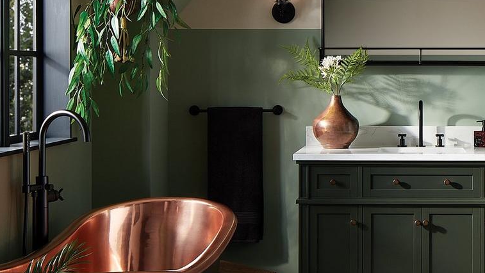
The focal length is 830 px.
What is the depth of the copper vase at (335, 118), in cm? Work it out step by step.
Edge pixels: (334, 94), (334, 149)
Real size ≈ 29.0 cm
Apparent size = 149 - 94 = 55 px
Depth = focal length * real size / apparent size = 830 * 29.0 / 55 = 437.6 cm
